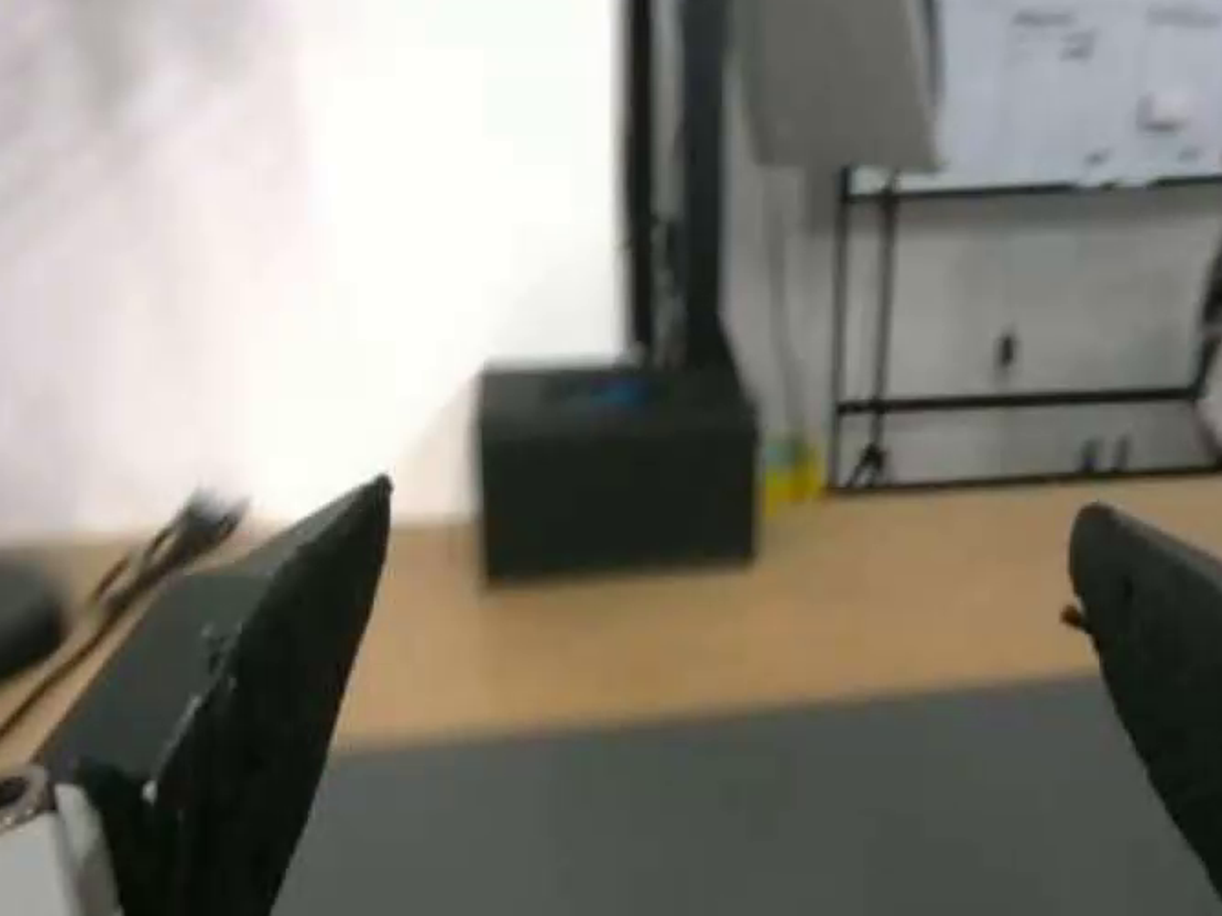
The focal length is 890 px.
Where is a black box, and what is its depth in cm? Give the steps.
Location: (614, 469)
Endpoints: (481, 476), (755, 465)
Span in pixels = √((755 − 481)² + (476 − 465)²) = 274 px
Physical span ≈ 19.3 cm
Distance = focal length × physical span ÷ span in pixels = 890 × 19.3 ÷ 274 = 62.7 cm
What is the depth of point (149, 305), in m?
0.692
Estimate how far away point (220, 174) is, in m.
0.672
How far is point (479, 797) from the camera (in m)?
0.444
